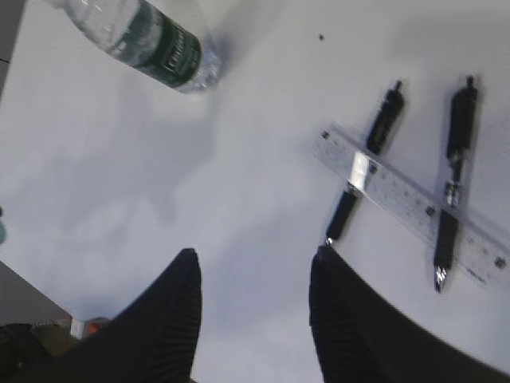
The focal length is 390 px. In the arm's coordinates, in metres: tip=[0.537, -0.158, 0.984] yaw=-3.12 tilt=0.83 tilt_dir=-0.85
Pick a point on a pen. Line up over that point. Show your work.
Pen: pixel (464, 99)
Going straight down, the gripper lands at: (408, 249)
Offset right in the image: about 0.046 m
Offset up in the image: about 0.102 m
Image right, in the arm's axes = (cos(yaw), sin(yaw)) = (cos(-3.12), sin(-3.12)) = (-1.000, -0.022)
Image up, in the arm's axes = (-sin(yaw), cos(yaw)) = (0.022, -1.000)
Move = offset right * image right + offset up * image up = 0.046 * (-1.000, -0.022) + 0.102 * (0.022, -1.000) = (-0.044, -0.103) m
Goal = tip + move = (0.537, -0.158) + (-0.044, -0.103) = (0.493, -0.261) m
Length of the move = sqrt((-0.044)^2 + (-0.103)^2) = 0.112 m
Already lined up (within 0.02 m)? 0.112 >= 0.02, so no
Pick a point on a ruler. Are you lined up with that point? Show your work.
Ruler: pixel (480, 255)
Going straight down, the gripper lands at: (408, 249)
Offset right in the image: about 0.046 m
Offset up in the image: about -0.004 m
Image right, in the arm's axes = (cos(yaw), sin(yaw)) = (cos(-3.12), sin(-3.12)) = (-1.000, -0.022)
Image up, in the arm's axes = (-sin(yaw), cos(yaw)) = (0.022, -1.000)
Move = offset right * image right + offset up * image up = 0.046 * (-1.000, -0.022) + (-0.004) * (0.022, -1.000) = (-0.046, 0.003) m
Goal = tip + move = (0.537, -0.158) + (-0.046, 0.003) = (0.491, -0.155) m
Length of the move = sqrt((-0.046)^2 + 0.003^2) = 0.046 m
Lined up (within 0.02 m)? 0.046 >= 0.02, so no
